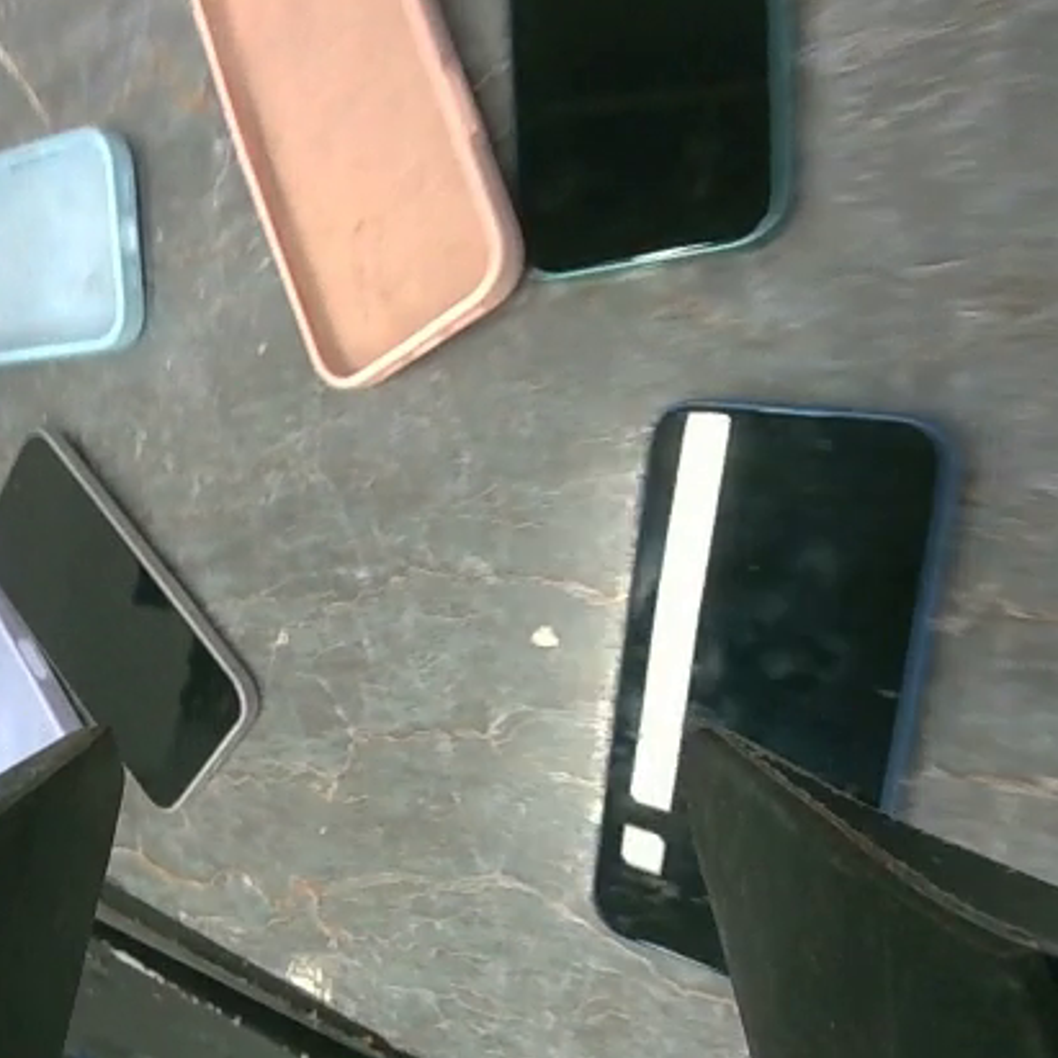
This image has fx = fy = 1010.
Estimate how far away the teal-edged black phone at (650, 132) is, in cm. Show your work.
Physical size ≈ 7.1 cm
Edge pixels: (518, 132), (791, 132)
Apparent size = 791 − 518 = 273 px
Distance = focal length × physical size / apparent size = 1010 × 7.1 / 273 = 26.3 cm
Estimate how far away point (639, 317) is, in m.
0.263
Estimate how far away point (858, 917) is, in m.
0.093
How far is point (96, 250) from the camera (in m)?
0.371
